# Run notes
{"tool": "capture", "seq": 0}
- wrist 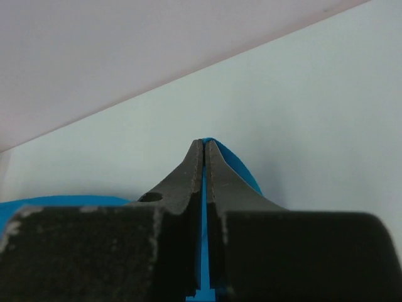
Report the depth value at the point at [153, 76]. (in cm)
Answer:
38.2 cm
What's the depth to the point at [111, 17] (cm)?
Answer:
30.4 cm
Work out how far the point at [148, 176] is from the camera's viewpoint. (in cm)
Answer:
41.5 cm
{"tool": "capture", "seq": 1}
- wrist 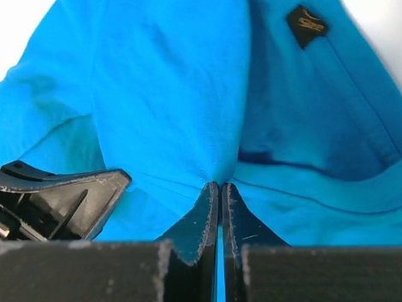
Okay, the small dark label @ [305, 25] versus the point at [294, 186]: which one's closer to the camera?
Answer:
the small dark label @ [305, 25]
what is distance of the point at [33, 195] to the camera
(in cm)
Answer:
28.9 cm
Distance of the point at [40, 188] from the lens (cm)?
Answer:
28.5 cm
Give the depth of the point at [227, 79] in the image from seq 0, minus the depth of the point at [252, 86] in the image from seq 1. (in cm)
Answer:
19.6 cm
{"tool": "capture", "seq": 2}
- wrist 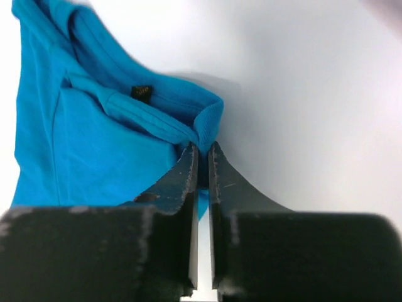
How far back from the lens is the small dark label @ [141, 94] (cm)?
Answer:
21.3 cm
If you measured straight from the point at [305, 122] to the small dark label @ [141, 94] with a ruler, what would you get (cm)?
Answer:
14.0 cm
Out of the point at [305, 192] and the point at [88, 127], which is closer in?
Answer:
the point at [305, 192]
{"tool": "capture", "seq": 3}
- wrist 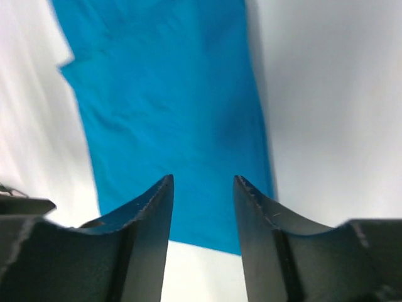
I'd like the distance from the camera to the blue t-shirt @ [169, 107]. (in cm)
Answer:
23.5 cm
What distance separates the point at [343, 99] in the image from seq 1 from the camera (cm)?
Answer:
15.8 cm
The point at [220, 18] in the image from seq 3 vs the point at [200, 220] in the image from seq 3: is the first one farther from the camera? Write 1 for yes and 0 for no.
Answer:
0
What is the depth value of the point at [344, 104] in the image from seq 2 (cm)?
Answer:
15.9 cm
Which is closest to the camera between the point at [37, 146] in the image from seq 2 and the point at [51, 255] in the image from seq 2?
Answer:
the point at [51, 255] in the image from seq 2
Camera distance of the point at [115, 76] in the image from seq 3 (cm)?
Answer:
26.0 cm
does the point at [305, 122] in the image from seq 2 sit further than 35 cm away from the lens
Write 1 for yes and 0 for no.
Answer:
0
